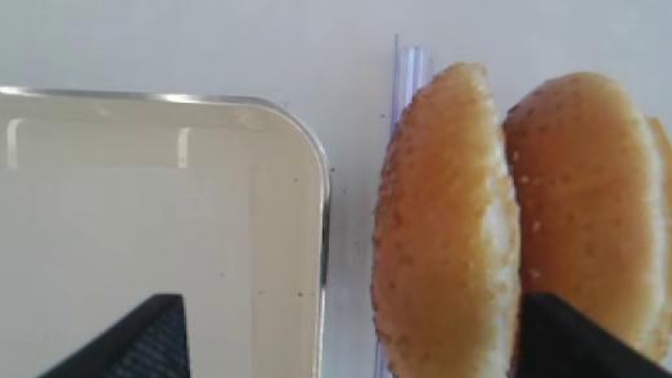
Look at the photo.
For the fingers to point straight at the bun at pixel <446, 232>, how much horizontal and vertical travel is needed? Use centimetres. Reply in plain English.
=> 2.0 cm to the right and 1.6 cm up, then it's aligned.
What is the depth gap between the gripper fingertips and the bun at pixel <446, 232>, along the approach direction only? Use centimetres. Tell me briefly.
=> The bun at pixel <446, 232>: 1.4 cm.
